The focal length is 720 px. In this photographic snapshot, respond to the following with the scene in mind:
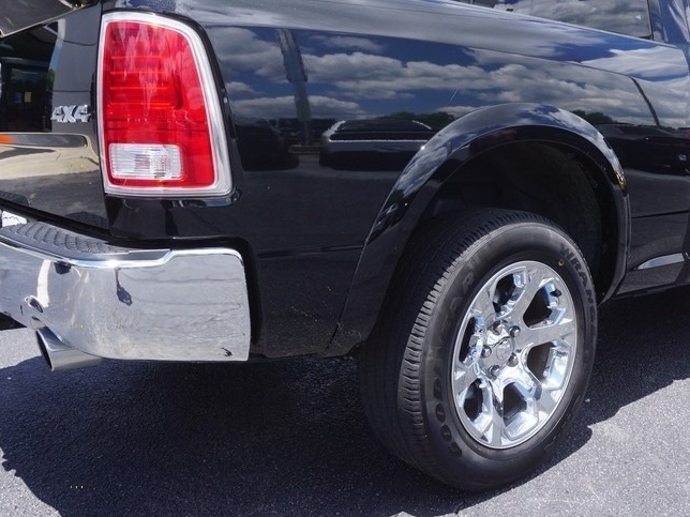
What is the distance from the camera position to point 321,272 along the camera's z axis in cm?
189

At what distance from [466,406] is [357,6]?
4.13 feet

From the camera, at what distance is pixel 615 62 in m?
2.52

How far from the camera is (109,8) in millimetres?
1738

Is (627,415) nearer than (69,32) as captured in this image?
No

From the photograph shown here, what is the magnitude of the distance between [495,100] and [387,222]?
0.55 metres

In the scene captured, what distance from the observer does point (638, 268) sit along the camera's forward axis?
2.73 m

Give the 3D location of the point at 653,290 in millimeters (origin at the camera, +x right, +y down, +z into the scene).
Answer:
(1260, 133, 2882)

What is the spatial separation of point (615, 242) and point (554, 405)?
0.65 m

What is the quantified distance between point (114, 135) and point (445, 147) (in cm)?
88

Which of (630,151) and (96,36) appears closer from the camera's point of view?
(96,36)

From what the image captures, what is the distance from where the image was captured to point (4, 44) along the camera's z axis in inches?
90.8

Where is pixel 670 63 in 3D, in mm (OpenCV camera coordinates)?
(1288, -771, 2721)

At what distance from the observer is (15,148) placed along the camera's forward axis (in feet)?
7.44

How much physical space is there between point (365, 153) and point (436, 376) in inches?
26.2

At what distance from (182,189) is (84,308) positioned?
0.36m

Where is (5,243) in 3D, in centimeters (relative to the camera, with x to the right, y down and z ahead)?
(-94, -5, 209)

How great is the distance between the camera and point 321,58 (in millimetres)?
1816

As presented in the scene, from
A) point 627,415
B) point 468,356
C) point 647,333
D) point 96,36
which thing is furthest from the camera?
point 647,333

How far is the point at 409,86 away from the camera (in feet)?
6.45

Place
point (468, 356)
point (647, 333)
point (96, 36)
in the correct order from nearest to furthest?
point (96, 36) → point (468, 356) → point (647, 333)

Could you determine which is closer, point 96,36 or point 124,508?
point 96,36

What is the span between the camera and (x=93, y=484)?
7.91 ft
